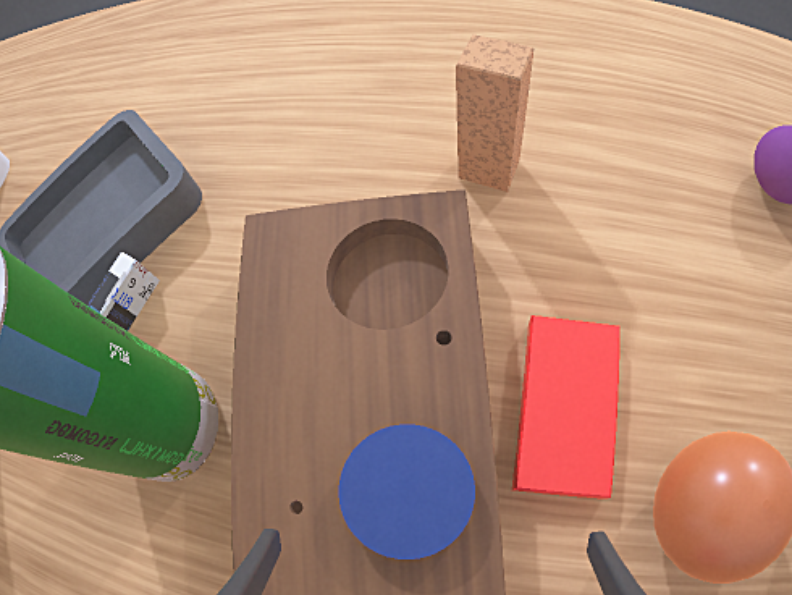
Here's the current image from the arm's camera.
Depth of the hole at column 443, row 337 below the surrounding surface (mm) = 8 mm
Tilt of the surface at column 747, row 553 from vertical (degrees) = 54 deg
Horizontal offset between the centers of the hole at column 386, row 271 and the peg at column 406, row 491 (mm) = 83 mm
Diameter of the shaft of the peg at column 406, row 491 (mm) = 44 mm
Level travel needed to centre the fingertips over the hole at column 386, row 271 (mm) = 98 mm
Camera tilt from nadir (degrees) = 25 deg
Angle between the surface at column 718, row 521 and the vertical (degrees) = 54 deg
